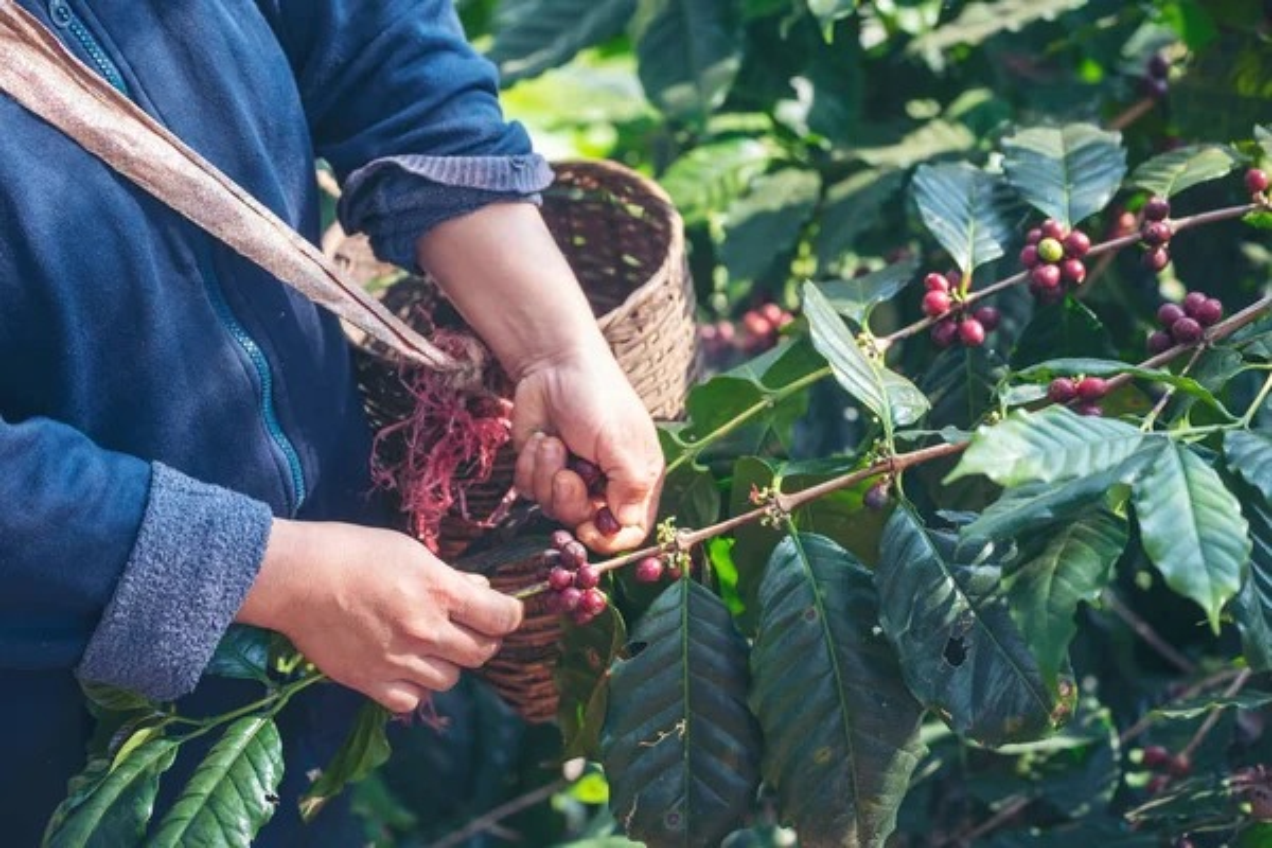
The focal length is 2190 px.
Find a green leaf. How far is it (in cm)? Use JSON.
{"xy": [961, 637], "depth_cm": 110.5}
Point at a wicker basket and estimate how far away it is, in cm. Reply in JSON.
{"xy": [630, 323], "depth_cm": 128.1}
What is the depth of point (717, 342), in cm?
171.3
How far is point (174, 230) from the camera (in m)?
1.143
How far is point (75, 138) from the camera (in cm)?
109.1
